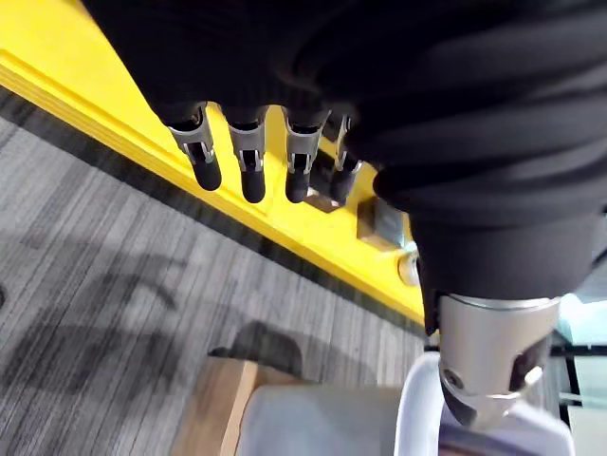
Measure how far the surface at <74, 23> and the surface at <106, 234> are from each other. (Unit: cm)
33.4
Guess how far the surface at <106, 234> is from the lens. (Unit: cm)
54.5
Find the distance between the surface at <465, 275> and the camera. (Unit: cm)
7.3
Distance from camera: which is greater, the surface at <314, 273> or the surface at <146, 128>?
surface at <314, 273>
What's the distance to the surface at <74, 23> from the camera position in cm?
39.7
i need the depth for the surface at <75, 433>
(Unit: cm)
45.1
